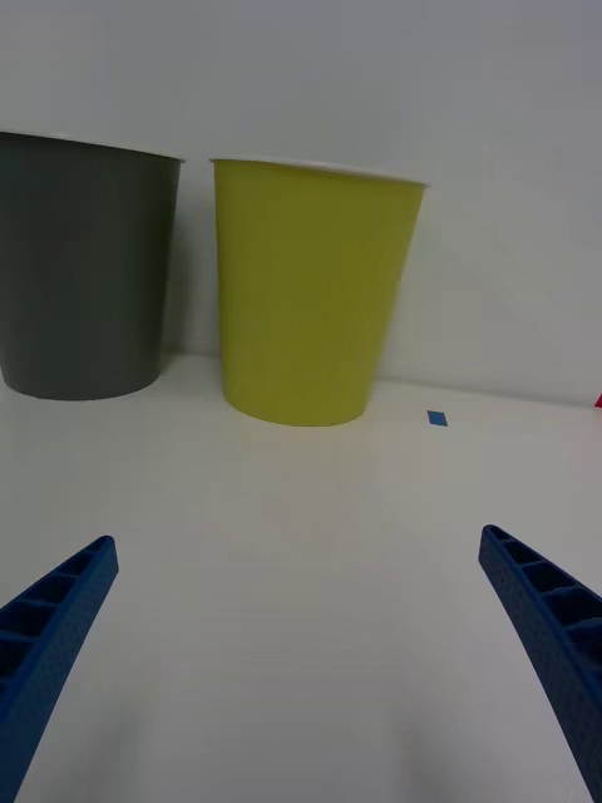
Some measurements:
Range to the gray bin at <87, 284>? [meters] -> The gray bin at <87, 284> appears at a camera distance of 0.429 meters.
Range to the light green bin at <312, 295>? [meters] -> The light green bin at <312, 295> appears at a camera distance of 0.421 meters.
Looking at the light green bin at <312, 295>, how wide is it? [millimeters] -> The real-world width of the light green bin at <312, 295> is close to 170 millimeters.
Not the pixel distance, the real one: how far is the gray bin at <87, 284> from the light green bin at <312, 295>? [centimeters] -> From the gray bin at <87, 284> to the light green bin at <312, 295> it is 19.8 centimeters.
